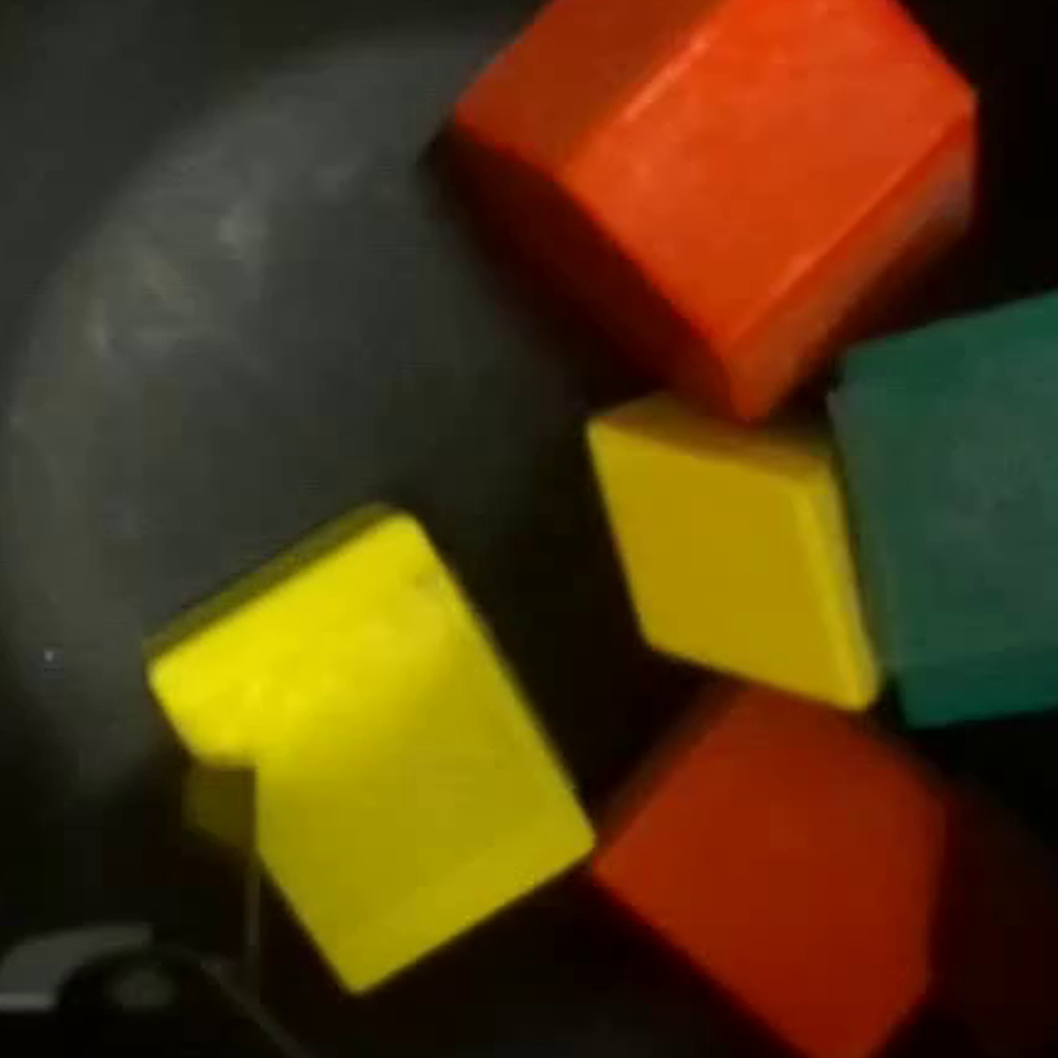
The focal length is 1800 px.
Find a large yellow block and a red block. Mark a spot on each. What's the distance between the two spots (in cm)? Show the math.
Large yellow block: at (397, 738), depth ~ 16.4 cm
Red block: at (789, 870), depth ~ 17.1 cm
Difference across the image ~ 4.0 cm
Depth difference = 17.1 - 16.4 = 0.7 cm
Distance = sqrt(difference across the image**2 + depth difference**2) = sqrt(4.0**2 + 0.7**2) = 4.1 cm
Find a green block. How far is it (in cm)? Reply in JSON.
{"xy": [1034, 515], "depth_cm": 15.2}
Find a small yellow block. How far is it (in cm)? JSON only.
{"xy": [728, 542], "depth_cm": 16.2}
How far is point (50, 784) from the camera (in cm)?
17.4
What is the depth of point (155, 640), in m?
0.177
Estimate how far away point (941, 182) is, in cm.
15.2
